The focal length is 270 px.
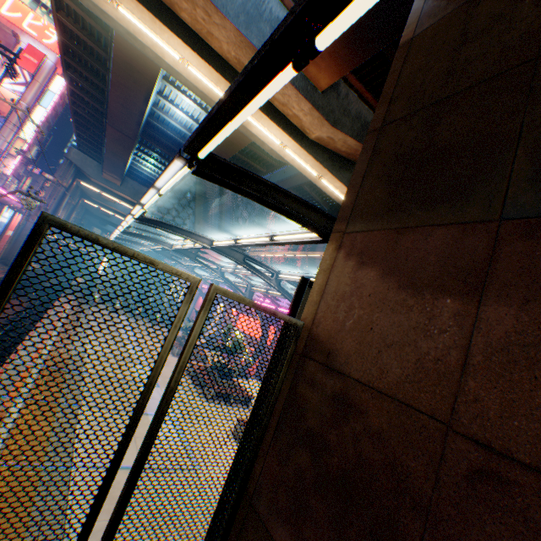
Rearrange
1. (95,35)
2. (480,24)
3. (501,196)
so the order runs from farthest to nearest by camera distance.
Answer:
(95,35)
(480,24)
(501,196)

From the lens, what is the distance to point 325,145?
12758 mm

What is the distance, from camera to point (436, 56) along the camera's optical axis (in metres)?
3.21

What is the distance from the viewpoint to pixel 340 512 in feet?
6.63

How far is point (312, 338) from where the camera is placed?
116 inches

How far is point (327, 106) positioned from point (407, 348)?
11.6 m

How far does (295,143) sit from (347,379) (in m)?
11.7

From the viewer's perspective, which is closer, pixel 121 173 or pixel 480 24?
pixel 480 24

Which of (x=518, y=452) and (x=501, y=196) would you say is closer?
(x=518, y=452)

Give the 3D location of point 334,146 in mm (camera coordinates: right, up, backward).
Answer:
(2999, 5819, -12711)

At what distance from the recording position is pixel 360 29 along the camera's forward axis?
8.23 m

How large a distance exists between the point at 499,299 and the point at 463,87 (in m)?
2.27

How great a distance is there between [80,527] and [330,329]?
244 inches

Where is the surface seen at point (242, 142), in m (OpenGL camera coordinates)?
(-1.68, 7.59, -16.03)

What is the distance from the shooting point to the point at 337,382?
248cm

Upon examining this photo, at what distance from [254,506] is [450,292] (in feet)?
8.85

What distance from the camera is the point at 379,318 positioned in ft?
7.93

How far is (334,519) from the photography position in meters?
2.03

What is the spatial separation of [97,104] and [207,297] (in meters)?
26.1

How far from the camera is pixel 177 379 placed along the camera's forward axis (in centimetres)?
230

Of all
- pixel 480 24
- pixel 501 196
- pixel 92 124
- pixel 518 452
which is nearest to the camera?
pixel 518 452

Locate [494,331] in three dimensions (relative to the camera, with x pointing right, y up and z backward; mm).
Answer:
(1442, -394, -1738)

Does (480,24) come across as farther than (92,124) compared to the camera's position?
No
